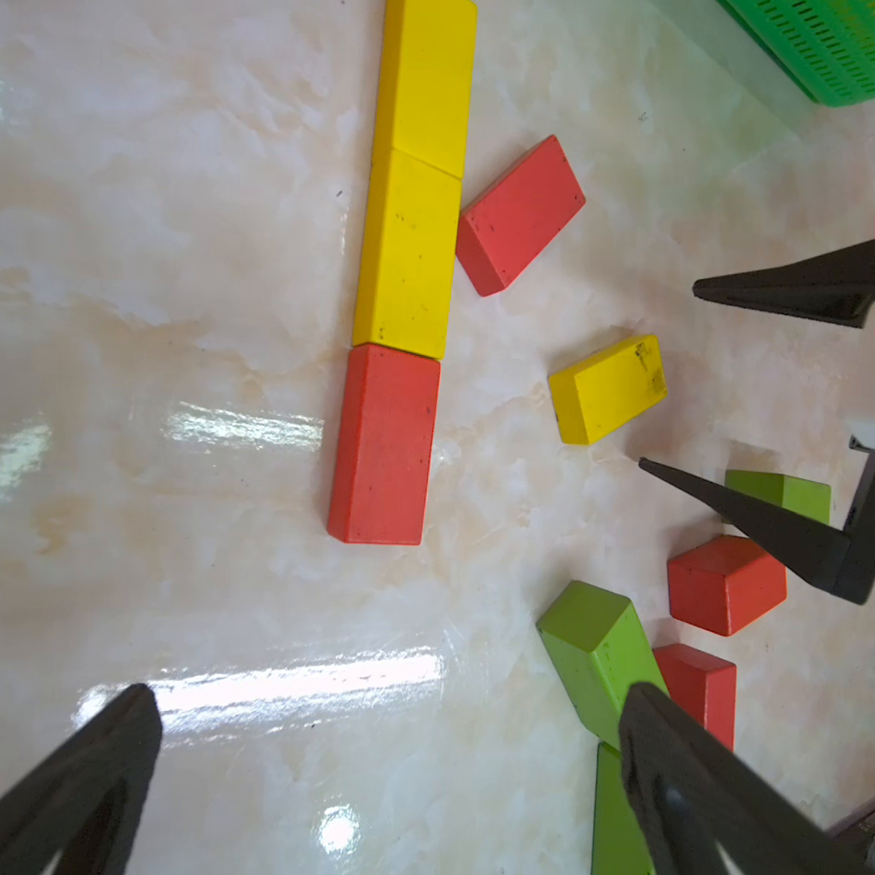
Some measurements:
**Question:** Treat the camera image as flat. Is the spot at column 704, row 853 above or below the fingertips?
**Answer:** below

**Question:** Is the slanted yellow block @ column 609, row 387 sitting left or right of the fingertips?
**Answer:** right

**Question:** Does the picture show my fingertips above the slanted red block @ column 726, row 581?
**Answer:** no

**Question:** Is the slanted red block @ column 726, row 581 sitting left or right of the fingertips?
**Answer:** right

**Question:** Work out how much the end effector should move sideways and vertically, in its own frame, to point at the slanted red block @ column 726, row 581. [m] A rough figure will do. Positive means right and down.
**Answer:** [0.16, 0.08]

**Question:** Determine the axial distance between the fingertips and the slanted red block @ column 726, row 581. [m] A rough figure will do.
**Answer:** 0.11

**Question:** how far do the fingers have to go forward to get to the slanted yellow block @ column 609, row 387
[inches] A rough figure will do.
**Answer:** 5

